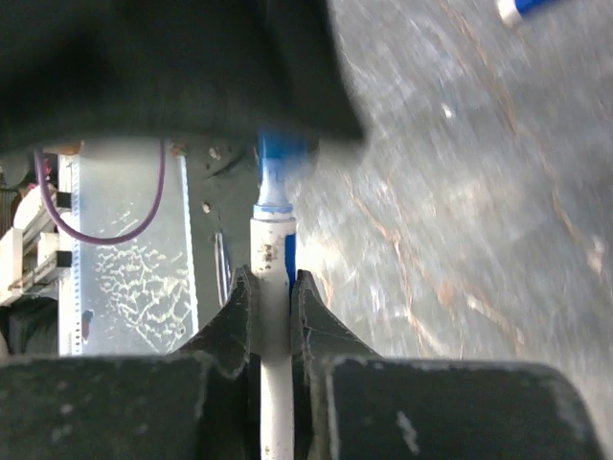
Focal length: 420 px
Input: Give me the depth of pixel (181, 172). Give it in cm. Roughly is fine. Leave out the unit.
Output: 45
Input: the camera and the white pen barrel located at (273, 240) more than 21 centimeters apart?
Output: no
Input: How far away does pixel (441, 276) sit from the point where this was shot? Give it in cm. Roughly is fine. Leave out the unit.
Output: 24
